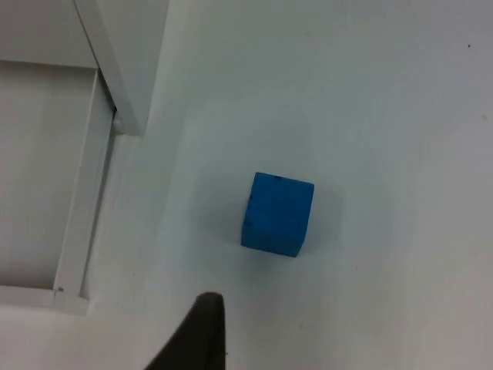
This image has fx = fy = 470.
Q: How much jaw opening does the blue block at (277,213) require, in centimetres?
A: 5.0 cm
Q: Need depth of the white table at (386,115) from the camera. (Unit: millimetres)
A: 479 mm
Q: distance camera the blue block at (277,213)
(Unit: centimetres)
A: 37.1 cm
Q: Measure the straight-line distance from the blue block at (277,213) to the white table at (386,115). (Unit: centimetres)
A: 18.6 cm
